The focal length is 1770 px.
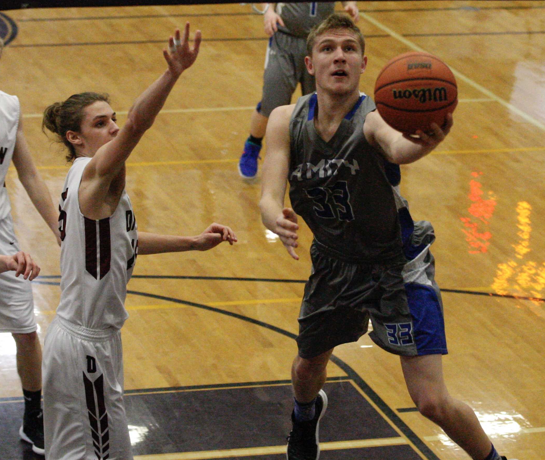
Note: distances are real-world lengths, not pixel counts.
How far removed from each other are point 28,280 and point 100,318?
5.12 feet

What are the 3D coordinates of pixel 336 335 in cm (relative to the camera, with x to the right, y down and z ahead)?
(29, 47, 782)

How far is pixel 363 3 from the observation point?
90.1ft

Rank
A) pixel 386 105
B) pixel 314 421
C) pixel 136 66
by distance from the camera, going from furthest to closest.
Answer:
pixel 136 66 → pixel 314 421 → pixel 386 105

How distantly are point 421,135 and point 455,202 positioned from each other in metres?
8.34

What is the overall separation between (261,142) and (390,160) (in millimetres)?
8975

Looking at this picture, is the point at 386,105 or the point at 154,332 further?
the point at 154,332

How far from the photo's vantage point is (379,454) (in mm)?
8367

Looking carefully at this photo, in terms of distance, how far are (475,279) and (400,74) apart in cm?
551

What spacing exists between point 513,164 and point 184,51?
1090 centimetres

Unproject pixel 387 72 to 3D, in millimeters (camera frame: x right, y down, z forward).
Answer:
(456, -623, 6976)

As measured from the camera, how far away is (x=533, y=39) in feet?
79.6

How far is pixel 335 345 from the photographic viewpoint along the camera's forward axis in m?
7.84

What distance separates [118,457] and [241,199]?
8271 mm

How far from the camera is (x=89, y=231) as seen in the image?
634cm

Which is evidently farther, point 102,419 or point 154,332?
point 154,332

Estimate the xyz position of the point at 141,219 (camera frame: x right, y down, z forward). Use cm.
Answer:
(-102, -8, 1375)

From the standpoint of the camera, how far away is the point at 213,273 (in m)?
12.3

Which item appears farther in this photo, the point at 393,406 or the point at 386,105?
the point at 393,406

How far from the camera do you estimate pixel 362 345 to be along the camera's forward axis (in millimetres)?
10570

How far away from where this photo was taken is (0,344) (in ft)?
33.9

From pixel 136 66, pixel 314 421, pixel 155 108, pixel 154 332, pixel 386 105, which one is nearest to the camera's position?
pixel 155 108

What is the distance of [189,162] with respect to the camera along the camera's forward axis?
16.2 m
